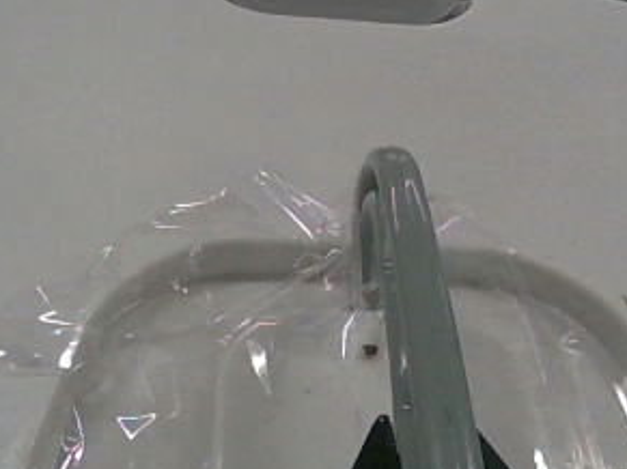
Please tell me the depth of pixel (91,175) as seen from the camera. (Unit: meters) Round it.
The distance from the camera to pixel (91,175) is 0.17 meters.

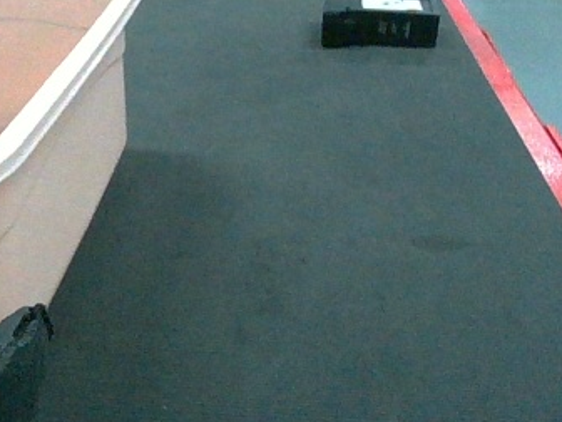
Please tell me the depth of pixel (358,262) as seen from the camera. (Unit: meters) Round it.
The distance from the camera to pixel (358,262) is 0.46 meters.

